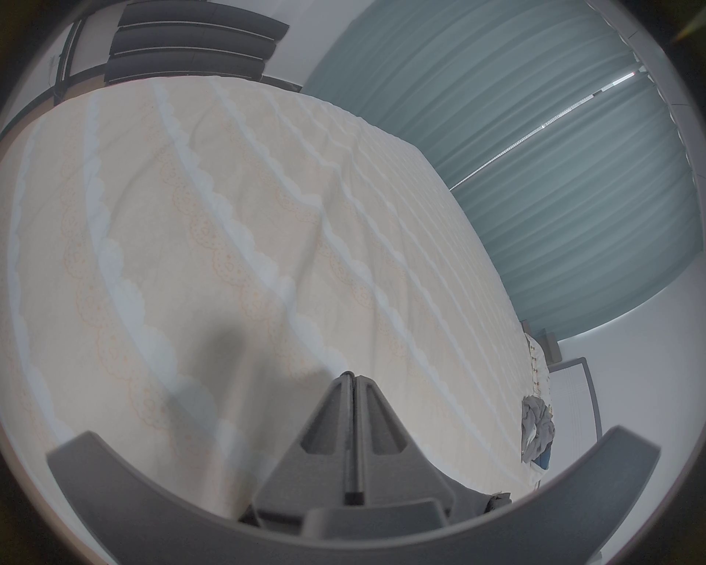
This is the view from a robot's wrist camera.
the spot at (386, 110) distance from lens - 1170 millimetres
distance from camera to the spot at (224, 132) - 136 millimetres
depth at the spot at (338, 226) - 182 millimetres
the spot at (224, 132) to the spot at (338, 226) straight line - 153 millimetres
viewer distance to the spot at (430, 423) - 157 millimetres
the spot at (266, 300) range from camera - 110 millimetres
